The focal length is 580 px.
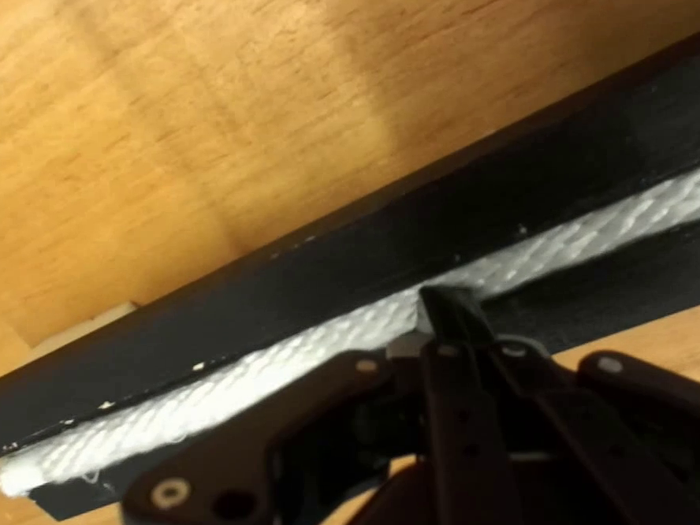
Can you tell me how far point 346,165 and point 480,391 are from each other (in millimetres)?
126

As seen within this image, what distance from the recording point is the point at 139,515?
0.260 ft

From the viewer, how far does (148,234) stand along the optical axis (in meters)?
0.239

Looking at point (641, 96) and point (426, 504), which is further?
point (641, 96)

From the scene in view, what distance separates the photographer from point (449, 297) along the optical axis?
0.521 ft

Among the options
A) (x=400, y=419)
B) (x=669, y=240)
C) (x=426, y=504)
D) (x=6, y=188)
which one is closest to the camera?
(x=426, y=504)

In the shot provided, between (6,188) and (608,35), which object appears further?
(6,188)

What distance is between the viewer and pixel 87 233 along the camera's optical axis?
242mm

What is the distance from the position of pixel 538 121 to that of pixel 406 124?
64 millimetres

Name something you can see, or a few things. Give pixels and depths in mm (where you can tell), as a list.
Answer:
- rope (318,341)
- skate (279,298): 176 mm

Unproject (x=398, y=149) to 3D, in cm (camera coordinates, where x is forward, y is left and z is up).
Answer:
(20.8, -1.7, 4.1)

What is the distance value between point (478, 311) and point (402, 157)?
3.11 inches

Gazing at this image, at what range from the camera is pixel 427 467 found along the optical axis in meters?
0.092

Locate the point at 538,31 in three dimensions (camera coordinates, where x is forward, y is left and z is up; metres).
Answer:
(0.183, -0.059, 0.073)

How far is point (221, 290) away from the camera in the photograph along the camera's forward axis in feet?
0.585

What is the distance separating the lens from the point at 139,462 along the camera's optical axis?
215 millimetres

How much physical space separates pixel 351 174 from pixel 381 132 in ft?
0.064

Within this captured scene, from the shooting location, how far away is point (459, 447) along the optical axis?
89 mm
